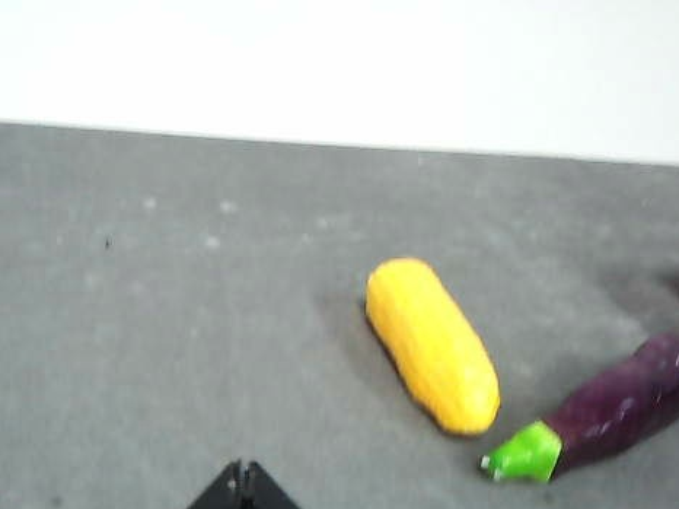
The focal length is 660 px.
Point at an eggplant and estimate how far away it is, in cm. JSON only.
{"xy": [644, 393], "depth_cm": 32.6}
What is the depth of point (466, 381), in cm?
32.7
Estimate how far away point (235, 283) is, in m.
0.453
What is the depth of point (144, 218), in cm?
53.3
